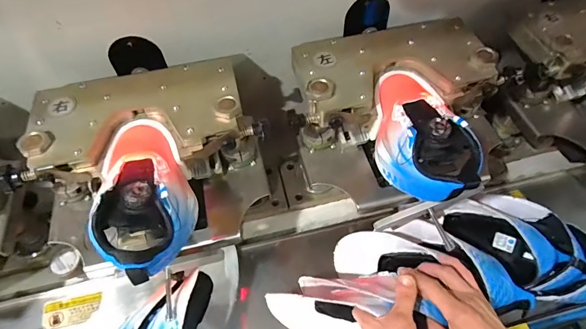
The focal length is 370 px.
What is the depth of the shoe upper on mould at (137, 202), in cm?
45.0
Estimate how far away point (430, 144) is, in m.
0.457
